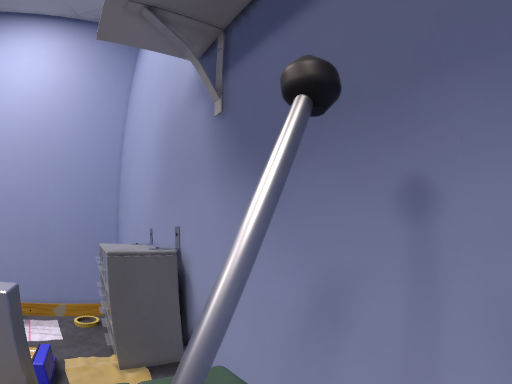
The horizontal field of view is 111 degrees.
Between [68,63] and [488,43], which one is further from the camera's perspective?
[68,63]

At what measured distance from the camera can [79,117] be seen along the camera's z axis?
1.40m

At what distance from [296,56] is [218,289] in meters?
0.29

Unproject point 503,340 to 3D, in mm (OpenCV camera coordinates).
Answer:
(162, 97, 97)

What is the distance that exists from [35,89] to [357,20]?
6.298 ft

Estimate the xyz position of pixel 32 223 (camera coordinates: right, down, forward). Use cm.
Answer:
(-132.4, 18.7, 115.7)

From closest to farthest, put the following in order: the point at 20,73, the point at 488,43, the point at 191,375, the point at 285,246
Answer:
the point at 191,375 → the point at 488,43 → the point at 285,246 → the point at 20,73

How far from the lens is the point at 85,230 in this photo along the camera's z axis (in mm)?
1360

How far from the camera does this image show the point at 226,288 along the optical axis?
80mm

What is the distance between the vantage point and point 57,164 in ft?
4.25

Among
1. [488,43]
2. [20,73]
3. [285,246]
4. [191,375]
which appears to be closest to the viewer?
[191,375]

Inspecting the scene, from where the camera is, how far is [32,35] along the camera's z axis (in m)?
1.17

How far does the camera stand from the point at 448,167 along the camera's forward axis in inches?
5.86

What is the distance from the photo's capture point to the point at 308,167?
0.26m

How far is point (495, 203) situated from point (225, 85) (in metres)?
0.41

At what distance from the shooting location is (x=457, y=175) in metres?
0.14

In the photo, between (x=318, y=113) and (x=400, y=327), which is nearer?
(x=318, y=113)

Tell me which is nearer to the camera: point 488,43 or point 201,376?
point 201,376

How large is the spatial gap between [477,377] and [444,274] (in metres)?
0.09

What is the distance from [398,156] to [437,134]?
0.04 m

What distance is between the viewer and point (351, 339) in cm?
19.9

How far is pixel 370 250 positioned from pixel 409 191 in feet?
0.19

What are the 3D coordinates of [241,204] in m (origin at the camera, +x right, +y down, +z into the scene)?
(-0.020, 0.017, 0.356)
